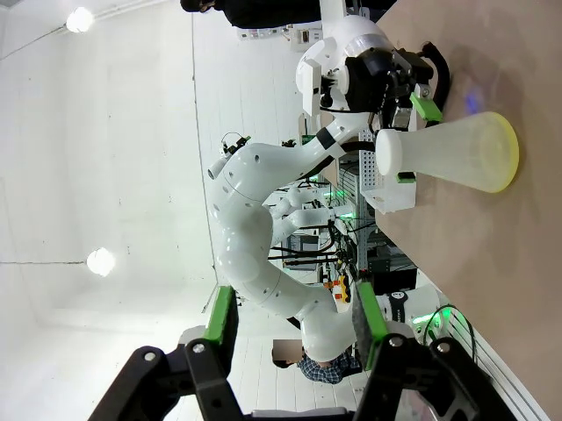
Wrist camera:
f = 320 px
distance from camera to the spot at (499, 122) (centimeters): 32
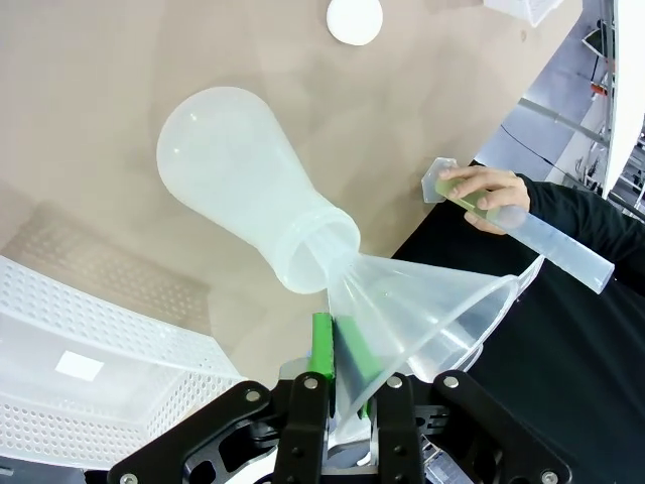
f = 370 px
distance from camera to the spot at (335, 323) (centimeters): 14
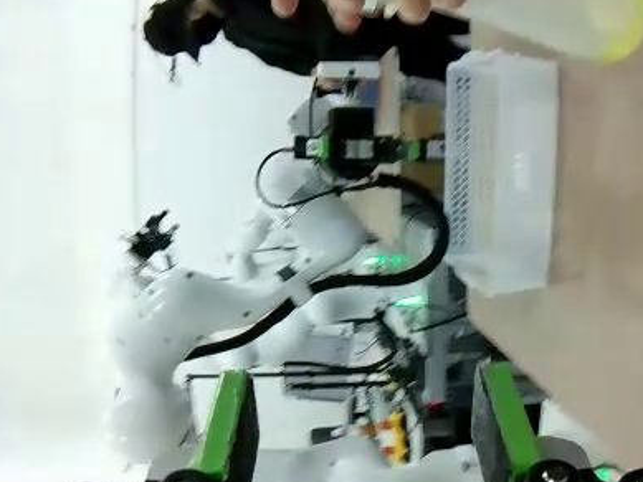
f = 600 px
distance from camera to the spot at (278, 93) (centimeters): 438
